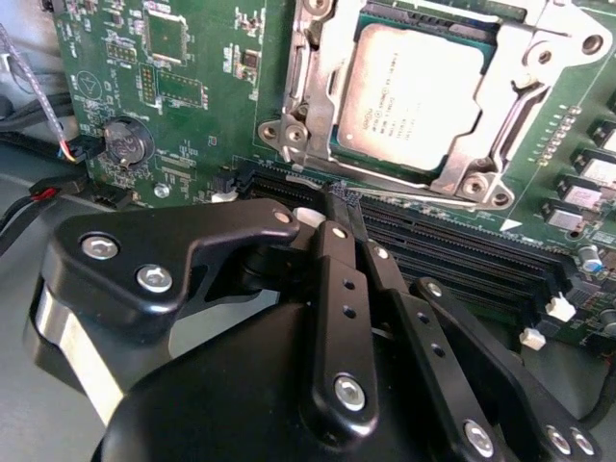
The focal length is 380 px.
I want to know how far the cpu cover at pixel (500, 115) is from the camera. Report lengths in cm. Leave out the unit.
12.3
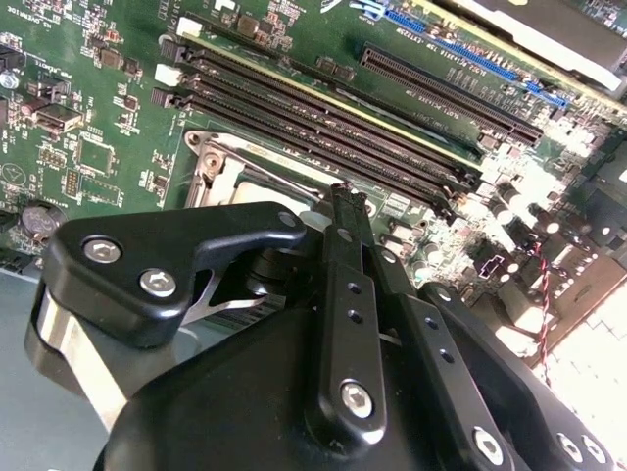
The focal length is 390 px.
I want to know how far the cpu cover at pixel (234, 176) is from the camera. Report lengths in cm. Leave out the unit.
19.0
